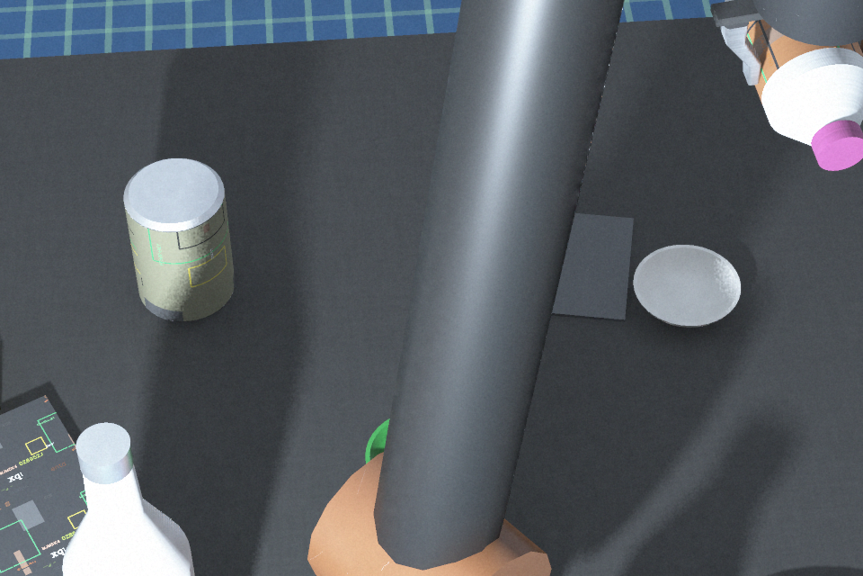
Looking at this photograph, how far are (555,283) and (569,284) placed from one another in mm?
543

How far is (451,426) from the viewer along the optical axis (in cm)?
114.8

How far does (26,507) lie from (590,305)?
45.0 centimetres

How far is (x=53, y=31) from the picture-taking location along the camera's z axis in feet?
9.580

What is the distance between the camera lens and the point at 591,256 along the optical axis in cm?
166.6

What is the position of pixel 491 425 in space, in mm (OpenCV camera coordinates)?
(32, 74, 1151)

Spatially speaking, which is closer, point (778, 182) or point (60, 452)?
point (60, 452)

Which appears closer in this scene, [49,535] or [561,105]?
[561,105]

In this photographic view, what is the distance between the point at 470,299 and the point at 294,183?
2.141ft

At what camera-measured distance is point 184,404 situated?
5.171 feet

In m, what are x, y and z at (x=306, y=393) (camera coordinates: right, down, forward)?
(-0.092, 0.078, 1.582)

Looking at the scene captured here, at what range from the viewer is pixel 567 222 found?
3.533 ft

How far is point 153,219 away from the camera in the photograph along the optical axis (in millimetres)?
1548

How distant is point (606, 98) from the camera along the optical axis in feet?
5.855

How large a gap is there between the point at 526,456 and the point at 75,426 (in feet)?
1.086

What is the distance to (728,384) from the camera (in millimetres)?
1586

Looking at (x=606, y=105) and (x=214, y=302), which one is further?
(x=606, y=105)
